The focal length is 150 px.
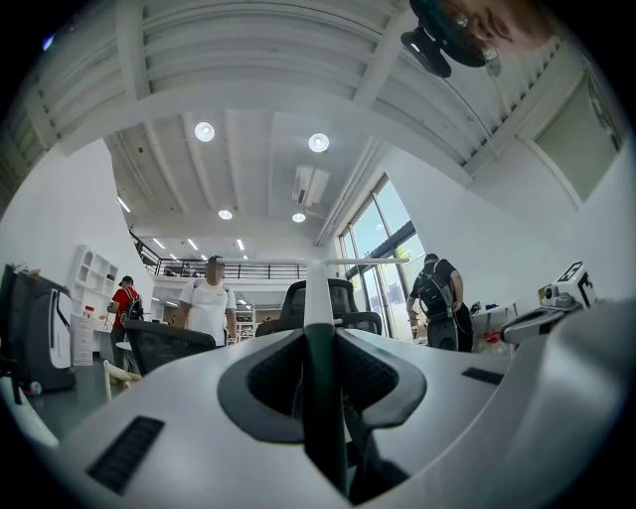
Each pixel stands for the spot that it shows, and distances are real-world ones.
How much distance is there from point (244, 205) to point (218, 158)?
206.0 cm

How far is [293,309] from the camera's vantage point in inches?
22.54

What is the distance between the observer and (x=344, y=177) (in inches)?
181.31

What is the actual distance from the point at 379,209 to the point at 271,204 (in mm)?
3911

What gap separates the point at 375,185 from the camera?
400.5 centimetres

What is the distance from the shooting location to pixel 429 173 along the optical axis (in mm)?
2144

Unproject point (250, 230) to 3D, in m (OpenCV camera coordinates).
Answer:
(-2.698, -1.063, 5.795)

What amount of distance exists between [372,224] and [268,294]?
173.48 inches

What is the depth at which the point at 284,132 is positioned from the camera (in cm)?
332.3

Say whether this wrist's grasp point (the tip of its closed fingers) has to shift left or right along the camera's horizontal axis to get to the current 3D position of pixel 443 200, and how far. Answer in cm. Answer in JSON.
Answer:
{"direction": "right", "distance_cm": 209.3}

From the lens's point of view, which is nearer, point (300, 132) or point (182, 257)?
point (300, 132)

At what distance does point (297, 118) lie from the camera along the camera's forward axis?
118.73 inches

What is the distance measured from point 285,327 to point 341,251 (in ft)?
17.803

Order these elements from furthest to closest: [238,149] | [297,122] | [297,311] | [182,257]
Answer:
[182,257] → [238,149] → [297,122] → [297,311]

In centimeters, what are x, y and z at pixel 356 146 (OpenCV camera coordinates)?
(114.1, -317.4, 369.6)

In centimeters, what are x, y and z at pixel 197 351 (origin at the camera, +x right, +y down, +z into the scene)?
(-40.8, 32.6, 37.7)

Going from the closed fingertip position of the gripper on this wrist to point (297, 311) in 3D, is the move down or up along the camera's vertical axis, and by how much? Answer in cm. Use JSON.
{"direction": "down", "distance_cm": 16.5}

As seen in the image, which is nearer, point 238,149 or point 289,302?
point 289,302

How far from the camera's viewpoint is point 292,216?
223.53 inches

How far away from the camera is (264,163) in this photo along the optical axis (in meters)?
4.244

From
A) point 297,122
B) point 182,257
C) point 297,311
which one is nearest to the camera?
point 297,311

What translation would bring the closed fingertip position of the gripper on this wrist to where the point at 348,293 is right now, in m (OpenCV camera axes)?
(0.131, 0.113, 0.531)

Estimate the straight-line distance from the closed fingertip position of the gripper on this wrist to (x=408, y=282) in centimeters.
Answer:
373.2

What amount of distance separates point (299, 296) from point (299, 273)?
545.3 centimetres

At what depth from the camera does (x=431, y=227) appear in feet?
7.304

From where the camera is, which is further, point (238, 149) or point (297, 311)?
point (238, 149)

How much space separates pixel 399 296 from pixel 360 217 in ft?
9.459
